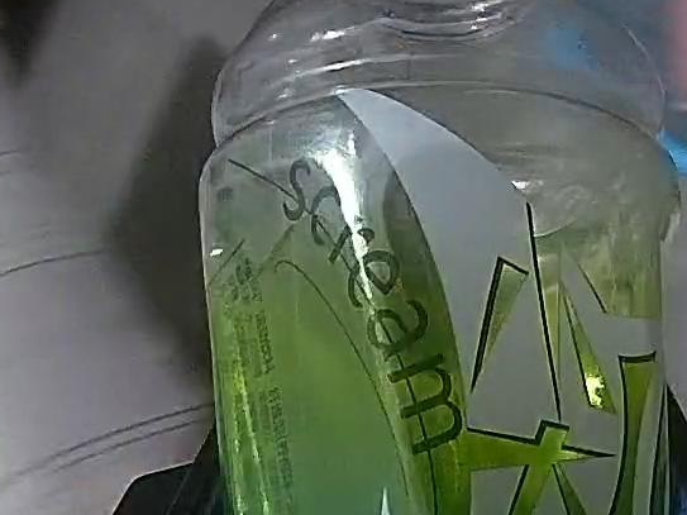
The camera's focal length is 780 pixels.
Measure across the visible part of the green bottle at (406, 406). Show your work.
Physical span ~ 5.2 cm
Endpoints: (218, 409), (663, 403)
Apparent span = sqrt((663 - 218)**2 + (409 - 403)**2) = 445 px
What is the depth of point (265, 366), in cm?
8.4
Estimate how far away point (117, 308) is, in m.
0.264
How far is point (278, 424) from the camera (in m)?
0.082
